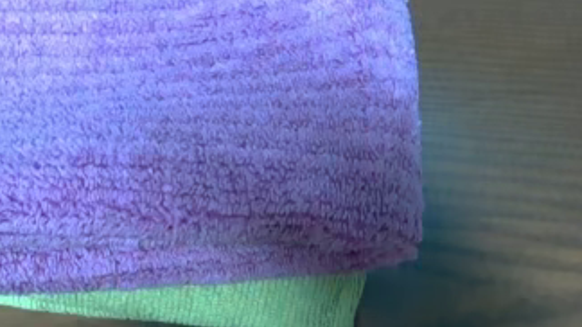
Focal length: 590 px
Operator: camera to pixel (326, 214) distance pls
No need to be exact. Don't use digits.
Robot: one hundred forty-three millimetres
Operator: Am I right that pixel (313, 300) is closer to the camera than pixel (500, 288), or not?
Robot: yes
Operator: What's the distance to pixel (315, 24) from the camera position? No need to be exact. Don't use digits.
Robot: one hundred seventy-three millimetres
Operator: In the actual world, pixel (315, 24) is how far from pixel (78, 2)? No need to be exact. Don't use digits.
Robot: seventy-one millimetres
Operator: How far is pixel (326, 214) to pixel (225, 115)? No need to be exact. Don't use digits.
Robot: thirty-six millimetres
